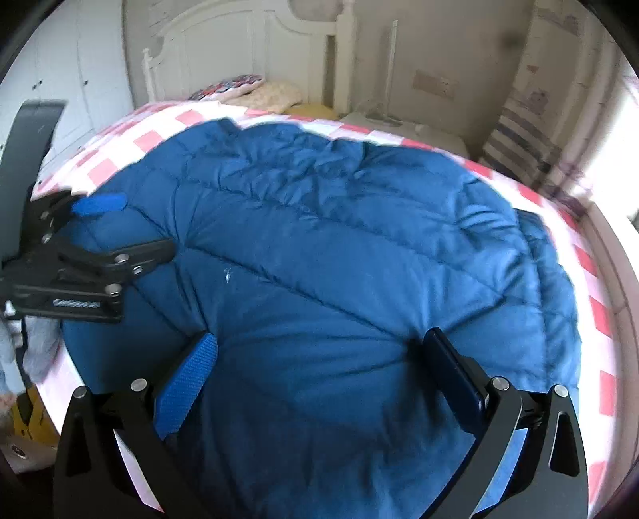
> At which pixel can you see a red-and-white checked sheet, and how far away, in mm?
(159,135), 361 mm
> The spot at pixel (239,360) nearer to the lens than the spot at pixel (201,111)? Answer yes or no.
Yes
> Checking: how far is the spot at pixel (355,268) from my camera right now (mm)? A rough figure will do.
Around 123 mm
